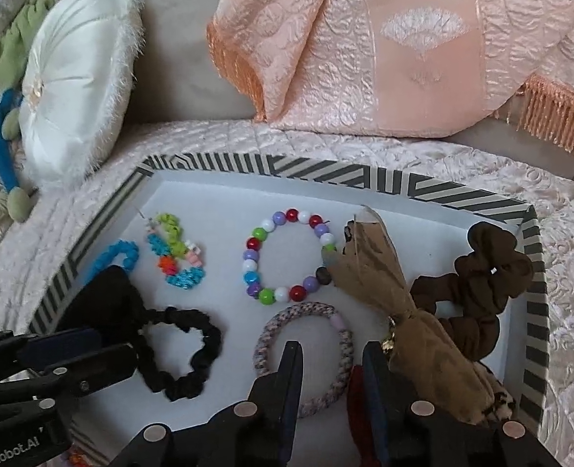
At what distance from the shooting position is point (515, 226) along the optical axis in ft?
0.49

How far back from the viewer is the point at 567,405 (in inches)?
3.48

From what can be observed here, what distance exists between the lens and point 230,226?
0.23 metres

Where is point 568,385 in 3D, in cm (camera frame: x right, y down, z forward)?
(15.5, 7.9, 9.5)

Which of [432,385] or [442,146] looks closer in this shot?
[432,385]

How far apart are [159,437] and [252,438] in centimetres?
2.5

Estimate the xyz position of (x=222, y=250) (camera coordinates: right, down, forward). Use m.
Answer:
(-0.046, 0.012, 0.212)

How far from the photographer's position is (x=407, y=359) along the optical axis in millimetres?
111

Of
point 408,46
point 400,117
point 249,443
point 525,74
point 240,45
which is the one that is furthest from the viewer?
point 240,45

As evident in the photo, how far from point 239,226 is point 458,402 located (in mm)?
183

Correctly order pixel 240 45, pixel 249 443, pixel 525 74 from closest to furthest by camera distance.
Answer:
1. pixel 249 443
2. pixel 525 74
3. pixel 240 45

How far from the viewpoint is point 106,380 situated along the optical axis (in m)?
0.12

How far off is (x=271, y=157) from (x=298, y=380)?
0.16 meters

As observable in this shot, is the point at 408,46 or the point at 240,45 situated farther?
the point at 240,45

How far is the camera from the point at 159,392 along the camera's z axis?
154 millimetres

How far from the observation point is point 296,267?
0.616ft

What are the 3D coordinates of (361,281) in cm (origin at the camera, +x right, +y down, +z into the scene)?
(3.7, 2.4, 14.7)

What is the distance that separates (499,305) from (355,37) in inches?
9.72

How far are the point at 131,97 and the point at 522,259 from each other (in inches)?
22.92

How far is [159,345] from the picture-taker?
174 mm

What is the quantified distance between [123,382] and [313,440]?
0.13 metres

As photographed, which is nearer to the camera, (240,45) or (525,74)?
(525,74)

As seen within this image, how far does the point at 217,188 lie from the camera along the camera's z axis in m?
0.26
